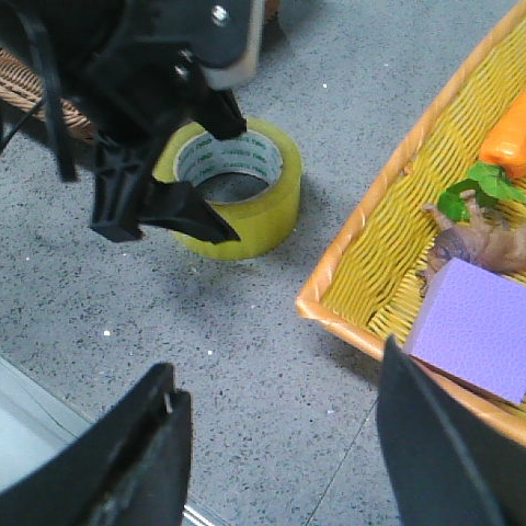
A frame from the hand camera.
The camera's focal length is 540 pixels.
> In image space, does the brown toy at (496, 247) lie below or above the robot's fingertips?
above
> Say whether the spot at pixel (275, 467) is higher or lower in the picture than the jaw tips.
lower
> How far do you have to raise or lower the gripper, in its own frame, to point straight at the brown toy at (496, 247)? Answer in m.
down: 0.056 m
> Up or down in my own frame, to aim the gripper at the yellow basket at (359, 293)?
down
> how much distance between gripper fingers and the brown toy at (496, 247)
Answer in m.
0.296 m
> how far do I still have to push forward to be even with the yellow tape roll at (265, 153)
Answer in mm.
331 mm
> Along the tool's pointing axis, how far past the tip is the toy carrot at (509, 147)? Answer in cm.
31.9 cm
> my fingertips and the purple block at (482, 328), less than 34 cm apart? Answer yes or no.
yes
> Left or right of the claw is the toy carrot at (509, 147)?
right
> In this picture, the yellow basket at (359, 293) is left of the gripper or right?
right
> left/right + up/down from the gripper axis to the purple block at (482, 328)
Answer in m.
right: 0.110 m; down: 0.070 m
